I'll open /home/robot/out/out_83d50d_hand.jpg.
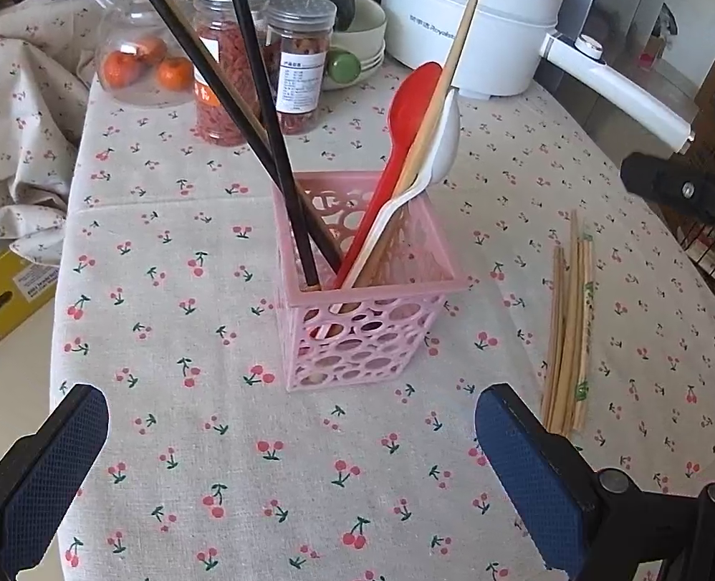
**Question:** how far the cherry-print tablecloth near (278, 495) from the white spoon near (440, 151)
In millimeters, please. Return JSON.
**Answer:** {"estimate_mm": 188}

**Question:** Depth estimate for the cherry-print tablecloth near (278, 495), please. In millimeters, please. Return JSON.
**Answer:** {"estimate_mm": 213}

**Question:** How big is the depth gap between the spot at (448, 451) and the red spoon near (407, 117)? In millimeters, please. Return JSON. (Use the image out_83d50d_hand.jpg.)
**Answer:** {"estimate_mm": 37}

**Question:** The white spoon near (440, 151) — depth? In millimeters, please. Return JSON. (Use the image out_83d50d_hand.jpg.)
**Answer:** {"estimate_mm": 184}

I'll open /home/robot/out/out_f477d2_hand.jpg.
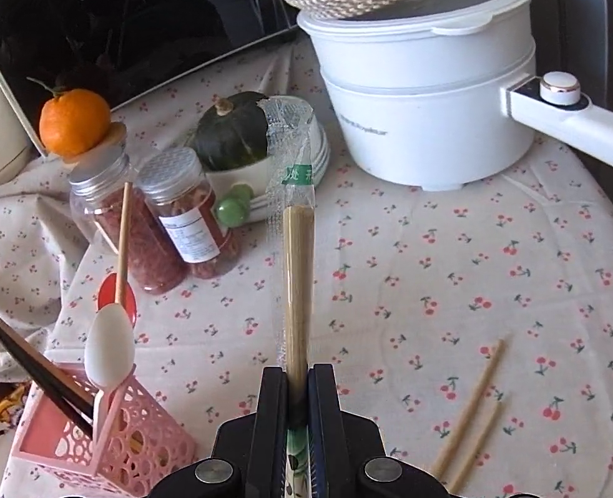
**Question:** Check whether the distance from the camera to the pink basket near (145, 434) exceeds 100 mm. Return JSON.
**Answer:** {"estimate": true}

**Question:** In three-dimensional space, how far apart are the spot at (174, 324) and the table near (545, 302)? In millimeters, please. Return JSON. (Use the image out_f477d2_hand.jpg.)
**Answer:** {"estimate_mm": 327}

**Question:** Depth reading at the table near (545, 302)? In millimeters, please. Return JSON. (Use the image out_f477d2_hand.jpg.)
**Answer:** {"estimate_mm": 328}

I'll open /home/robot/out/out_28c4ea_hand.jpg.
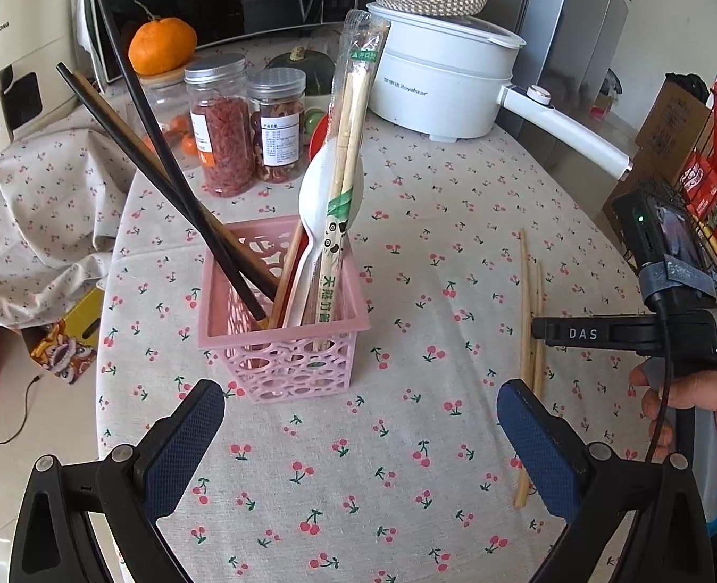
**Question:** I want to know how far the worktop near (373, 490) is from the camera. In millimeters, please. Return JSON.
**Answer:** {"estimate_mm": 184}

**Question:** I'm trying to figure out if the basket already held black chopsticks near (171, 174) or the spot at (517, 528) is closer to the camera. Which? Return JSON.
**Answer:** {"estimate": "basket already held black chopsticks near (171, 174)"}

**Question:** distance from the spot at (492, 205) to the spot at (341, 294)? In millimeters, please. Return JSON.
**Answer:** {"estimate_mm": 279}

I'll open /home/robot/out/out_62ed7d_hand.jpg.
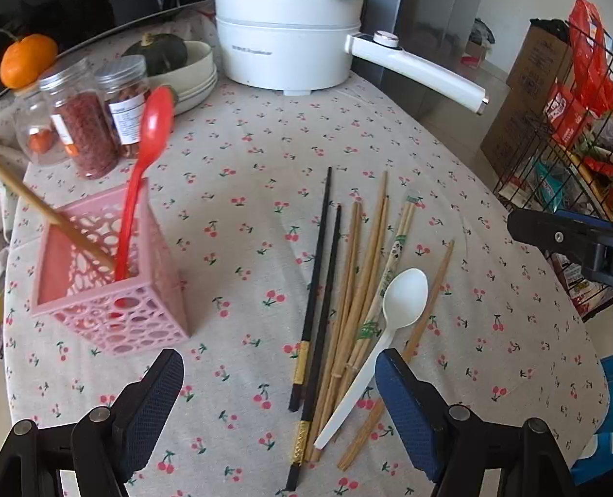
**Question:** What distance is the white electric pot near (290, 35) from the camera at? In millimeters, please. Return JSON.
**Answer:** {"estimate_mm": 324}

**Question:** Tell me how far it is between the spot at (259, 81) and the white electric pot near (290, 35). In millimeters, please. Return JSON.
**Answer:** {"estimate_mm": 92}

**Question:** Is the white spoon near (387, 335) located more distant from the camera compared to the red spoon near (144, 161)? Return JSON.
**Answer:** {"estimate": true}

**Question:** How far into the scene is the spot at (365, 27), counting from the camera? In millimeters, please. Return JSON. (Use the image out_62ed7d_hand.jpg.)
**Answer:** {"estimate_mm": 481}

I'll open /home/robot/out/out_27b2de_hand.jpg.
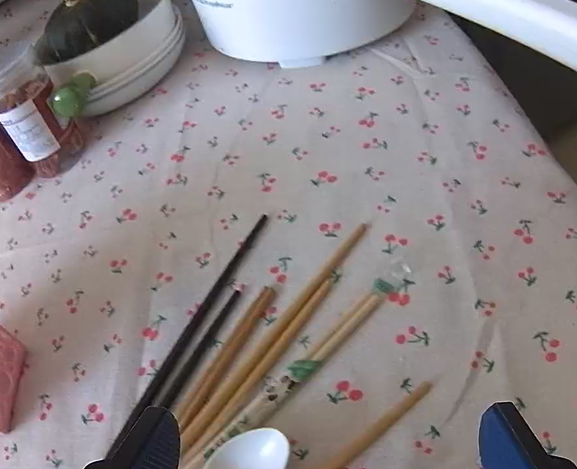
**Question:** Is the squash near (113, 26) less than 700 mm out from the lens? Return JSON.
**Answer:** {"estimate": true}

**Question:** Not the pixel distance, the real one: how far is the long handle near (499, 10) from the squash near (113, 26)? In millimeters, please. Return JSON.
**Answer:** {"estimate_mm": 342}

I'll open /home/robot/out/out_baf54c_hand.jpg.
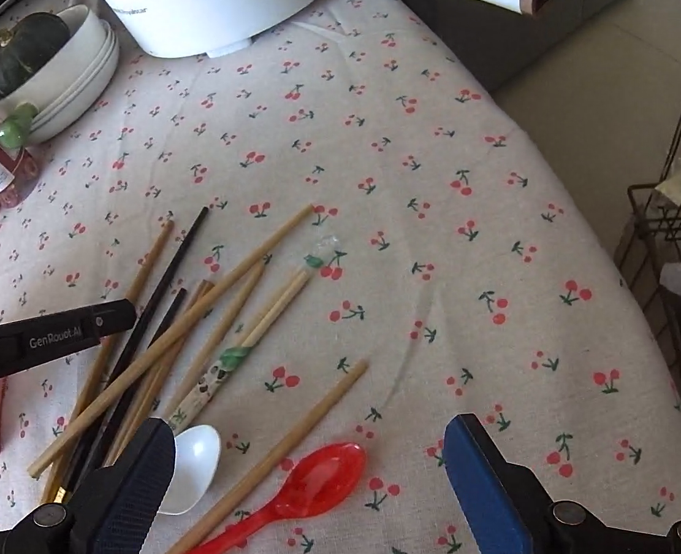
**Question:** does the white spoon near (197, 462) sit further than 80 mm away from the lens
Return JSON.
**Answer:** {"estimate": true}

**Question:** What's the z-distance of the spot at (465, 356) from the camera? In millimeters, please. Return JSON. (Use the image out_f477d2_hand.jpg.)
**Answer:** {"estimate_mm": 318}

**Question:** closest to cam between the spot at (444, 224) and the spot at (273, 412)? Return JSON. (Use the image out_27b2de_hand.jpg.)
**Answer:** {"estimate": "spot at (273, 412)"}

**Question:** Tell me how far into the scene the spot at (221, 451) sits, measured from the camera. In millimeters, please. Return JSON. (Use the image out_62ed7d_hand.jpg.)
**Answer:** {"estimate_mm": 163}

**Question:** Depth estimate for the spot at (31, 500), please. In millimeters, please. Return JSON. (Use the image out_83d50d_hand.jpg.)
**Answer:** {"estimate_mm": 61}

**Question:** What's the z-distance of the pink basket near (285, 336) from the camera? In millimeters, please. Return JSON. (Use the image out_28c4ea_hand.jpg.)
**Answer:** {"estimate_mm": 138}

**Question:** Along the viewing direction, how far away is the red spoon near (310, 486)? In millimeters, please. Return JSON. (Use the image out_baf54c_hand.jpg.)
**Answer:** {"estimate_mm": 188}

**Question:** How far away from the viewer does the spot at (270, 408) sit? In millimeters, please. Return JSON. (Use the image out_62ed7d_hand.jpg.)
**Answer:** {"estimate_mm": 186}

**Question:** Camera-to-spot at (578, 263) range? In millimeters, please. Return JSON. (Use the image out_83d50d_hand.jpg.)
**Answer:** {"estimate_mm": 357}

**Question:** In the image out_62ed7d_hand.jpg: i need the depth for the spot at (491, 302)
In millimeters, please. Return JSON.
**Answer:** {"estimate_mm": 252}

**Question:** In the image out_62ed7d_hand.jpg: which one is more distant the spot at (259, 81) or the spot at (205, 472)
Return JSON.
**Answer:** {"estimate": "spot at (259, 81)"}

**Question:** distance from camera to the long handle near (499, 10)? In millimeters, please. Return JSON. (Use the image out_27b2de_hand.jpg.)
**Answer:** {"estimate_mm": 270}

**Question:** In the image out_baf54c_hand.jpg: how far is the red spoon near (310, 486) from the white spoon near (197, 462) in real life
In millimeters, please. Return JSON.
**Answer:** {"estimate_mm": 57}

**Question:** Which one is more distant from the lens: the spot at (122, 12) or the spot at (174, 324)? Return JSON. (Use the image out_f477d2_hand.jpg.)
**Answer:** {"estimate": "spot at (122, 12)"}

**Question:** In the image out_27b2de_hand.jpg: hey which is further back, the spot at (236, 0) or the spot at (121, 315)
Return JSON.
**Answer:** {"estimate": "spot at (236, 0)"}

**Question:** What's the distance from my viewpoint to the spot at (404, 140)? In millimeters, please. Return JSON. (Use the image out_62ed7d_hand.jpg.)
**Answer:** {"estimate_mm": 387}

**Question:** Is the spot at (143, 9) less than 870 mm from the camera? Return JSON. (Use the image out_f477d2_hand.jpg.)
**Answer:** {"estimate": true}

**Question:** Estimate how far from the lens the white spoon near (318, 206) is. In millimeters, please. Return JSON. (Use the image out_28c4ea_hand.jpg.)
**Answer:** {"estimate_mm": 147}

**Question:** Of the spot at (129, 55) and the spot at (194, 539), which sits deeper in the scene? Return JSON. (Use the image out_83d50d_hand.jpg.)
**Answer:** {"estimate": "spot at (129, 55)"}

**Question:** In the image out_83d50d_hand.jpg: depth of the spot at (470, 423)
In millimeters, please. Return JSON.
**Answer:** {"estimate_mm": 258}

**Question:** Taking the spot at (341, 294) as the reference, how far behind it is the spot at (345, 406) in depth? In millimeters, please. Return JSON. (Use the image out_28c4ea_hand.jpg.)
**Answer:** {"estimate_mm": 51}

